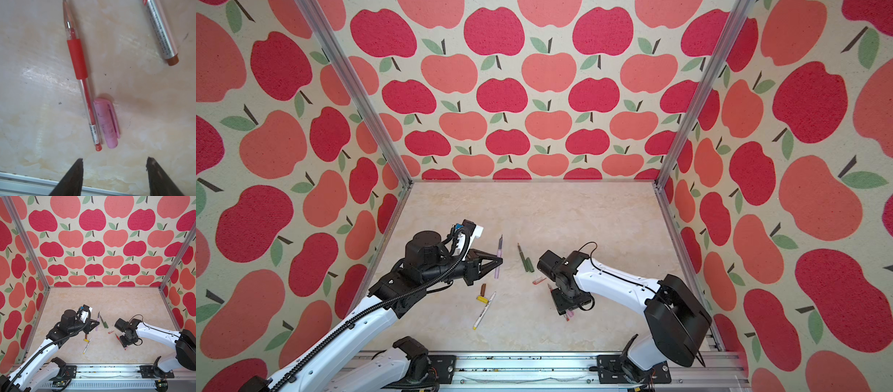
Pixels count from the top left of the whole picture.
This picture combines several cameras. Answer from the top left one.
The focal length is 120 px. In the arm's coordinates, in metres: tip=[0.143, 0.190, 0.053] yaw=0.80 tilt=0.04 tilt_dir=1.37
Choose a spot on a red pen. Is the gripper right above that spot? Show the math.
Red pen: at (80, 71)
Spot straight below the gripper: (112, 133)
Gap right in the picture ≈ -0.027 m
Gap up in the picture ≈ 0.063 m
Picture right, in the arm's axes = (cos(yaw), sin(yaw)) = (cos(0.80), sin(0.80)) = (0.697, 0.717)
Picture up, in the arm's axes = (-sin(yaw), cos(yaw)) = (-0.717, 0.697)
Move = gap right × picture right + gap up × picture up = -0.027 × (0.697, 0.717) + 0.063 × (-0.717, 0.697) = (-0.064, 0.025) m
Goal = tip + move = (0.143, 0.190) + (-0.064, 0.025) = (0.079, 0.215) m
Distance to move = √((-0.064)² + 0.025²) = 0.069 m
Lined up (within 0.02 m)? 0.069 ≥ 0.02, so no
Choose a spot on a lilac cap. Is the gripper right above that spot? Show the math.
Lilac cap: at (107, 123)
Spot straight below the gripper: (112, 133)
Gap right in the picture ≈ -0.005 m
Gap up in the picture ≈ 0.013 m
Picture right, in the arm's axes = (cos(yaw), sin(yaw)) = (cos(0.80), sin(0.80)) = (0.697, 0.717)
Picture up, in the arm's axes = (-sin(yaw), cos(yaw)) = (-0.717, 0.697)
Move = gap right × picture right + gap up × picture up = -0.005 × (0.697, 0.717) + 0.013 × (-0.717, 0.697) = (-0.013, 0.005) m
Goal = tip + move = (0.143, 0.190) + (-0.013, 0.005) = (0.130, 0.195) m
Distance to move = √((-0.013)² + 0.005²) = 0.014 m
Lined up (within 0.02 m)? 0.014 < 0.02, so yes
